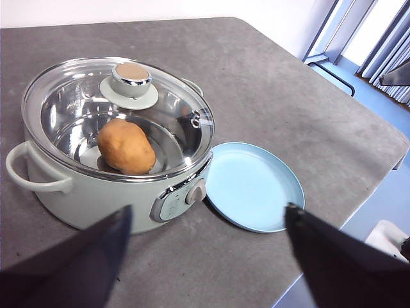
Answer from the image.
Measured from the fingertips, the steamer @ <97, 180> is 212 mm away.
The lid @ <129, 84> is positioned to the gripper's left.
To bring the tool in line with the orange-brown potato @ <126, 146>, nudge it left.
